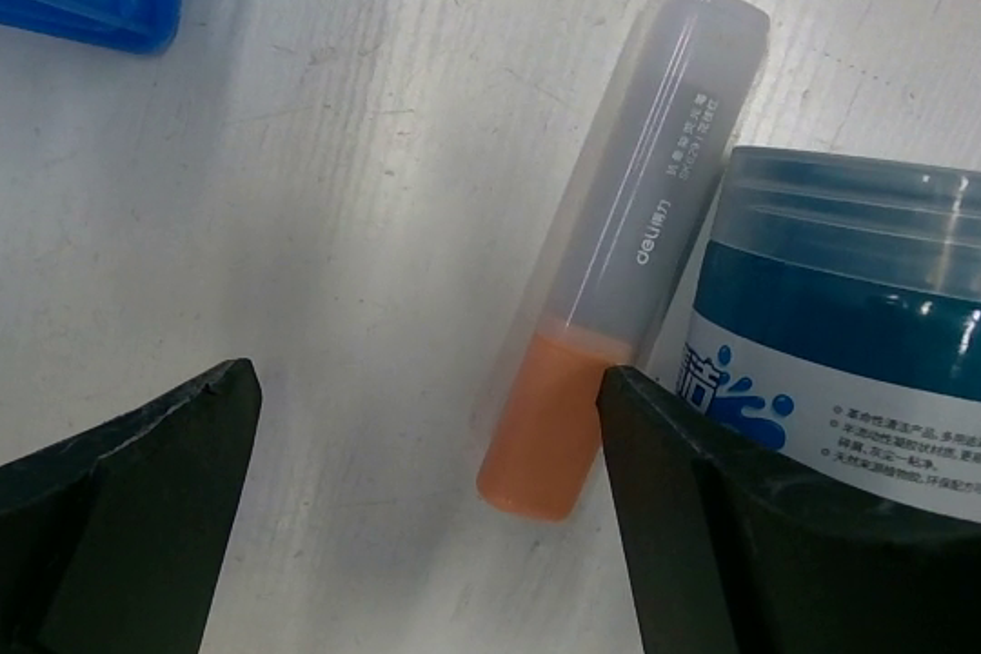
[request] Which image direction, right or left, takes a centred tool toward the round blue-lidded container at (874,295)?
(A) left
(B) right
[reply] B
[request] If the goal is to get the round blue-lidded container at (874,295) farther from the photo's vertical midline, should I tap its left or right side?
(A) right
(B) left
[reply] B
